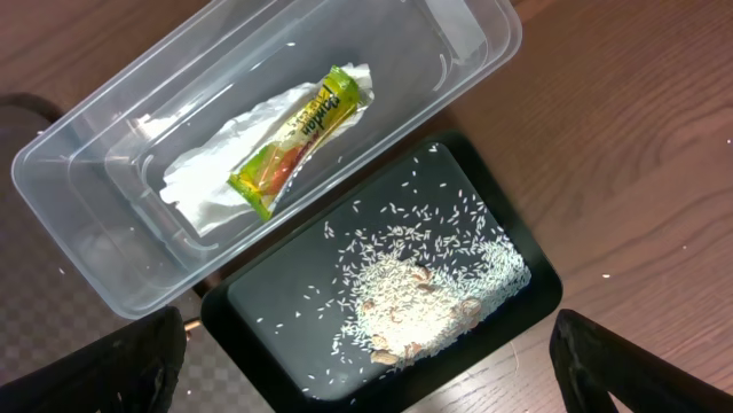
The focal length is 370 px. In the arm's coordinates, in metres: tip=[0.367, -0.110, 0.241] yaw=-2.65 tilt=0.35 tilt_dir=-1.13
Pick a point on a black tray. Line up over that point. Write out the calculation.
Black tray: pixel (283, 356)
Where the gripper would land: (359, 220)
Gap right in the picture ≈ -0.073 m
Gap up in the picture ≈ -0.134 m
Picture right, in the arm's axes = (cos(yaw), sin(yaw)) = (cos(-2.65), sin(-2.65)) = (-0.882, -0.472)
Picture up, in the arm's axes = (-sin(yaw), cos(yaw)) = (0.472, -0.882)
Move = gap right · picture right + gap up · picture up = -0.073 · (-0.882, -0.472) + (-0.134) · (0.472, -0.882) = (0.001, 0.153) m
New position = tip + move = (0.367, -0.110) + (0.001, 0.153) = (0.368, 0.043) m
Length of the move = √(0.001² + 0.153²) = 0.153 m
Lined up already (within 0.02 m)? 0.153 ≥ 0.02, so no
